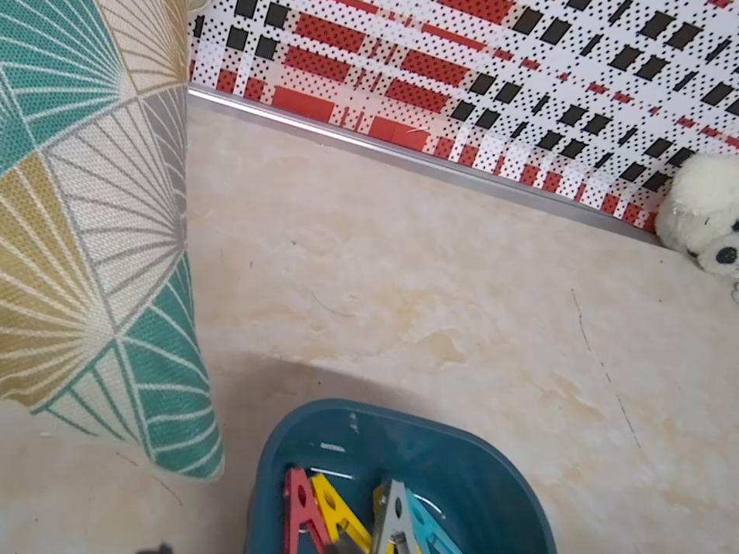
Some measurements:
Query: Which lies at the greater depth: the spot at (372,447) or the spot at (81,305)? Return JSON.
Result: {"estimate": "spot at (372,447)"}
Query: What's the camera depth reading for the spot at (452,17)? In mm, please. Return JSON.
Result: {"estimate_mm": 534}
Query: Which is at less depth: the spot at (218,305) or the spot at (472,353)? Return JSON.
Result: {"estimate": "spot at (218,305)"}
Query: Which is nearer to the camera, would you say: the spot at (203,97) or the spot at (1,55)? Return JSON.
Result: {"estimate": "spot at (1,55)"}
